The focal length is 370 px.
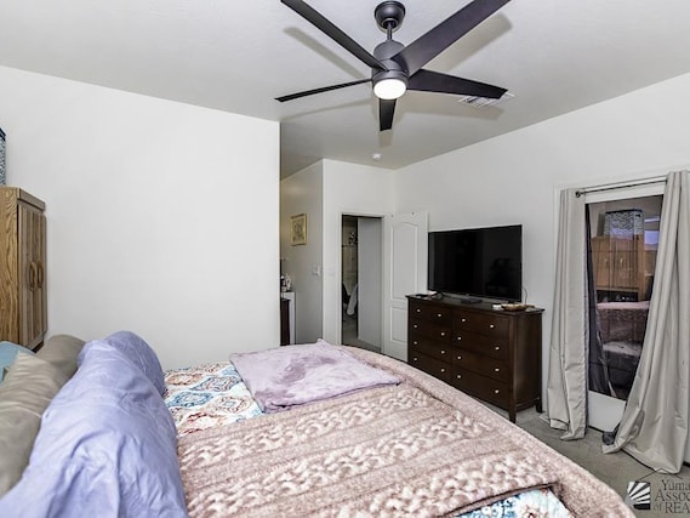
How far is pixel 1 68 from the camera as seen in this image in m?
2.51

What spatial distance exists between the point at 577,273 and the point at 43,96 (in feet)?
13.7

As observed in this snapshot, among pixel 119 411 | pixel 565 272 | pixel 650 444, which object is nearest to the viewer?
pixel 119 411

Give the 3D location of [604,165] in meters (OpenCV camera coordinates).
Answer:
(2.04, -0.73, 2.82)

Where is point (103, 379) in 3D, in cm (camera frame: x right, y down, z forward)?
(-73, 36, 113)

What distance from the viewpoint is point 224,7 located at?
6.04ft

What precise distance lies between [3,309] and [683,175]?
4146 mm

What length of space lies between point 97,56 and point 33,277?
4.69ft

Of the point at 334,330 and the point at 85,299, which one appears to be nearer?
the point at 85,299

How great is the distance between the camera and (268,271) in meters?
3.41

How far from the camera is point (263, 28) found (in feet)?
6.55

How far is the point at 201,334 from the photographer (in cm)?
313

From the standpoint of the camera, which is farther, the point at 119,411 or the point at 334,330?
the point at 334,330

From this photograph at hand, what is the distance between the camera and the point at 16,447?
829 millimetres

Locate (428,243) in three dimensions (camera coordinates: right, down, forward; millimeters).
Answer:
(970, -182, 4203)

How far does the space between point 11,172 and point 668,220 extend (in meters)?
4.45

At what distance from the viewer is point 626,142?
8.85 ft

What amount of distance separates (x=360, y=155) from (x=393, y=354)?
2631 mm

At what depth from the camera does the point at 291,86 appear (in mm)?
2667

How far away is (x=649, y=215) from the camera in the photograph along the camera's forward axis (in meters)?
2.61

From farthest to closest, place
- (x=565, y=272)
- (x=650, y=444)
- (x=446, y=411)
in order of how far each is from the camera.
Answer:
(x=565, y=272), (x=650, y=444), (x=446, y=411)

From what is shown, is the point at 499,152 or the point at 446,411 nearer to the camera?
the point at 446,411

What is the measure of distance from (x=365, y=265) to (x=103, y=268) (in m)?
3.55
